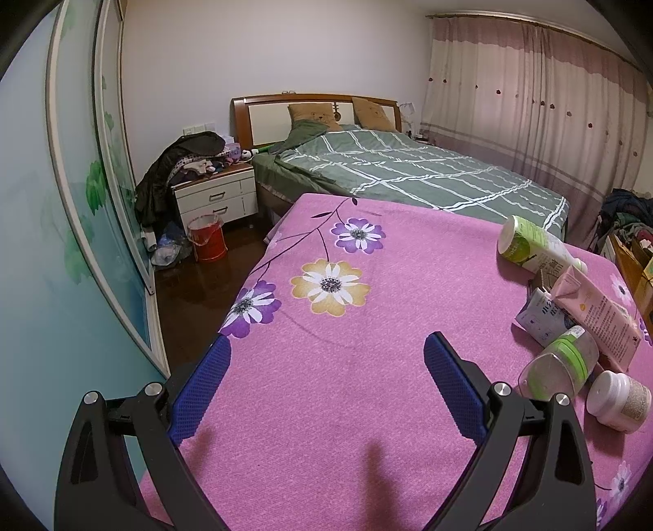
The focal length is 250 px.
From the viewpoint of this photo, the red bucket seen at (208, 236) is 1.47 meters away.
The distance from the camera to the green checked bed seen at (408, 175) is 1.19 meters.
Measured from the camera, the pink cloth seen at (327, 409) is 0.14 meters away.
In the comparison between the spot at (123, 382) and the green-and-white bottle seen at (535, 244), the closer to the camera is the green-and-white bottle seen at (535, 244).
